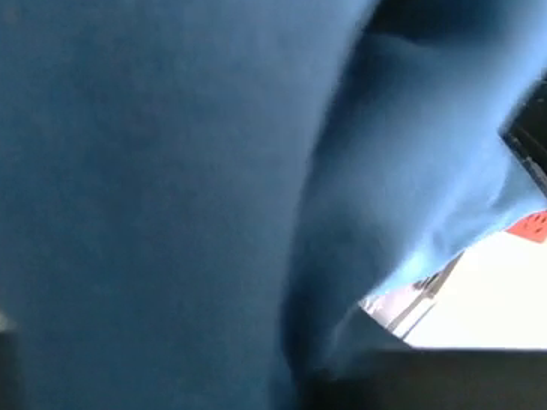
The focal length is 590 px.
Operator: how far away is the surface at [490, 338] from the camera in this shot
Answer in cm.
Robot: About 79.2 cm.
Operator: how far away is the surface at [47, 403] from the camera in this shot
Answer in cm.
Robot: About 3.3 cm.
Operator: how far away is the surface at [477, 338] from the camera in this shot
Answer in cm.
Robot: About 80.7 cm.
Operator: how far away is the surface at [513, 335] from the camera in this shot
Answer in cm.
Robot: About 76.5 cm.
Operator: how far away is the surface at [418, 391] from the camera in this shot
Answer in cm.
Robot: About 3.3 cm.
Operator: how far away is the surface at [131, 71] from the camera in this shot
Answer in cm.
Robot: About 5.7 cm.
